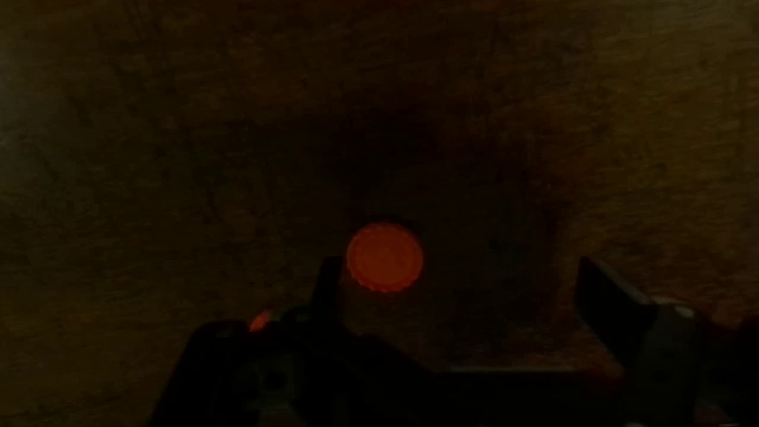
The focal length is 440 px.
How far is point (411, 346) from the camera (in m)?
0.204
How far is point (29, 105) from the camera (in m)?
0.161
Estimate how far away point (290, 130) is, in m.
0.158
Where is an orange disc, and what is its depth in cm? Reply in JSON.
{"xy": [386, 255], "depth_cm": 17.2}
